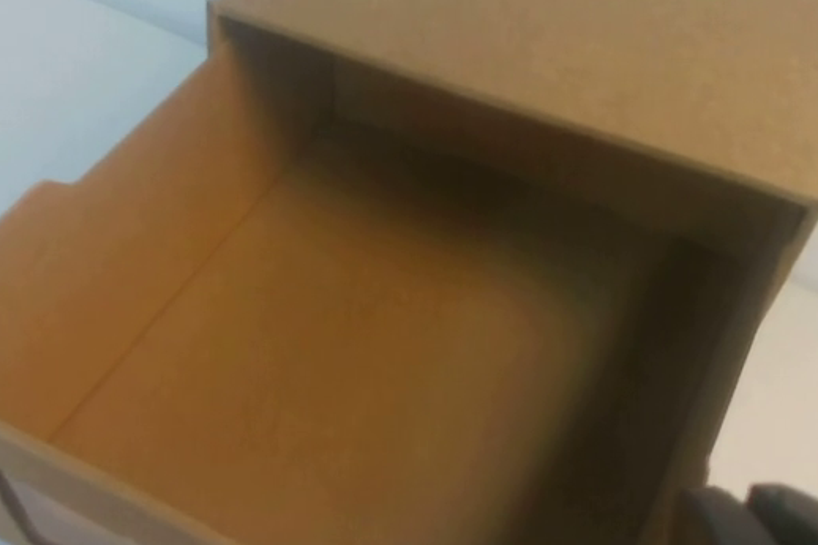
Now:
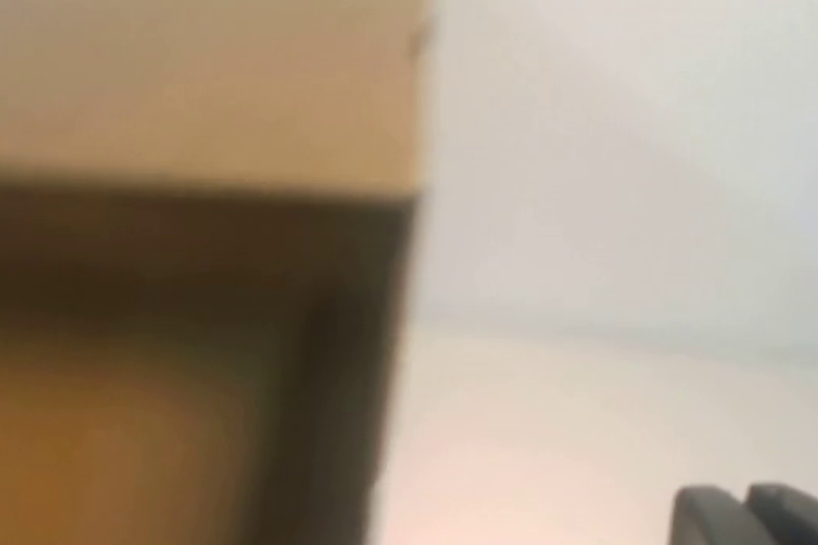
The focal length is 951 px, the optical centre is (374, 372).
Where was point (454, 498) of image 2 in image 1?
[731, 461]
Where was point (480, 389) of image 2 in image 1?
[793, 365]
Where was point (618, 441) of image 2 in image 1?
out of view
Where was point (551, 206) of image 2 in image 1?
out of view
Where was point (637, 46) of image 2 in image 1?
out of view
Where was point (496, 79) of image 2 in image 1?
out of view
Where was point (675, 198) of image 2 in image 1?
out of view
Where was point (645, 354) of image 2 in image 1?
out of view
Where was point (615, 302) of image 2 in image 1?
out of view
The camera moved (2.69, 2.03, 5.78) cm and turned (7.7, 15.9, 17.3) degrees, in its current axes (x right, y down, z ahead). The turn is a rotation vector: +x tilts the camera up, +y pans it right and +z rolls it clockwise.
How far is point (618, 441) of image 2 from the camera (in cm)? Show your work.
Same point in image 1: out of view, so can't triangulate
Depth by eye ≈ 69.3 cm
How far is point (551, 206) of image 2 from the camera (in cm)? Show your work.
Same point in image 1: out of view, so can't triangulate
Depth by eye ≈ 71.8 cm
